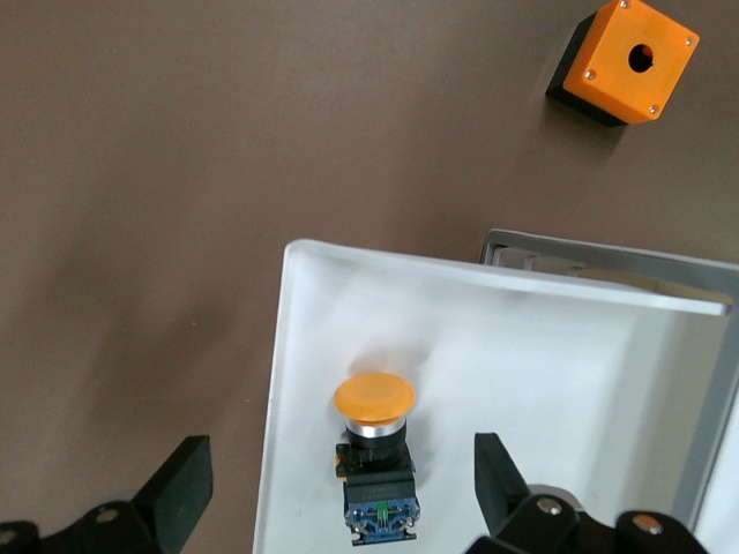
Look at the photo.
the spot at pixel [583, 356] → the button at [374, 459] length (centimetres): 12.2
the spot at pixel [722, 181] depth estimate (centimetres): 45.3
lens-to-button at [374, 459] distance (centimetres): 20.7
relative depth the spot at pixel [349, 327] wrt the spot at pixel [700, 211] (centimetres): -24.2
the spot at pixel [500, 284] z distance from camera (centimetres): 16.9
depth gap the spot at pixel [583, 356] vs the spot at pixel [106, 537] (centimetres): 13.9
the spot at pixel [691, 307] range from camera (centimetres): 17.5
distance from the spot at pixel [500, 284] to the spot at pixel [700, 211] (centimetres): 41.7
